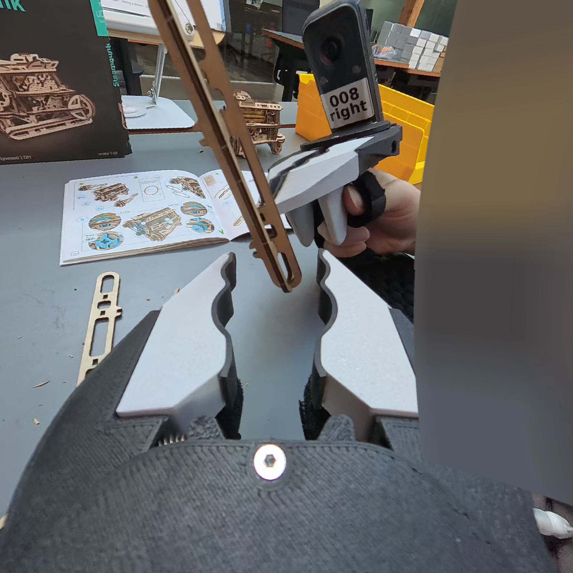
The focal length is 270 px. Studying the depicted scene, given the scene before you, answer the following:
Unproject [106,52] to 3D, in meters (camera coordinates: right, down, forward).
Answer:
(-0.200, -0.260, 0.279)

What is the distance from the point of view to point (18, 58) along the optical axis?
0.813ft

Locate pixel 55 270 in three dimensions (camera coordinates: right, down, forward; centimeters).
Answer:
(-19.8, -1.5, 22.1)

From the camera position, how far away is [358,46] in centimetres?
18.6

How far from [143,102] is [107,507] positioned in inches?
25.53

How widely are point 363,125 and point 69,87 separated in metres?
0.33

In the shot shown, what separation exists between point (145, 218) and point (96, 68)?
7.26 inches

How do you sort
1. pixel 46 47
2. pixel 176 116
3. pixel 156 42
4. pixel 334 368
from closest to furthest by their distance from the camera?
pixel 334 368, pixel 46 47, pixel 156 42, pixel 176 116

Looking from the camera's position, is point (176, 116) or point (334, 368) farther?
point (176, 116)

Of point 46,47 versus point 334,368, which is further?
point 46,47

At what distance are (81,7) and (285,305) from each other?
14.03 inches

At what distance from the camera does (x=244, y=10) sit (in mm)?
3466

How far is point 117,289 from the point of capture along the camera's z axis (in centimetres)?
21.9

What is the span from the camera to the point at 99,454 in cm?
5.5

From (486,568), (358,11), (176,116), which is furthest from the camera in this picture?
(176,116)

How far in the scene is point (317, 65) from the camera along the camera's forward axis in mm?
202

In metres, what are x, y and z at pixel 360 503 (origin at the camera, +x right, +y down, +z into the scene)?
(0.012, 0.037, 0.047)

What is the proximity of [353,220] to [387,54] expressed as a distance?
3.06 metres

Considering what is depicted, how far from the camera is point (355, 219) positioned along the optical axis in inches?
7.28

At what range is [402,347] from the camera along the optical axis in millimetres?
80

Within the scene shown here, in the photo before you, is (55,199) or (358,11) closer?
(358,11)

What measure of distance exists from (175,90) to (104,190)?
3623 millimetres

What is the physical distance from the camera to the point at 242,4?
11.179ft
